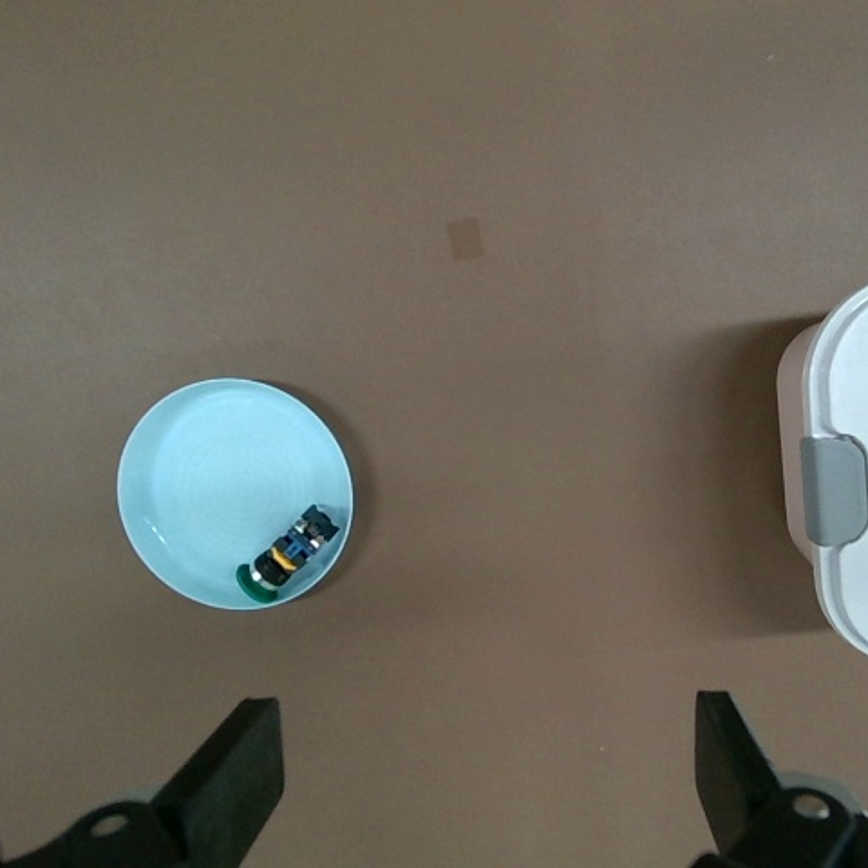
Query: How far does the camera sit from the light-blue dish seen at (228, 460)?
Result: 55.9 cm
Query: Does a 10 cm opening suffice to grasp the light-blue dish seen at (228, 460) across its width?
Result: No
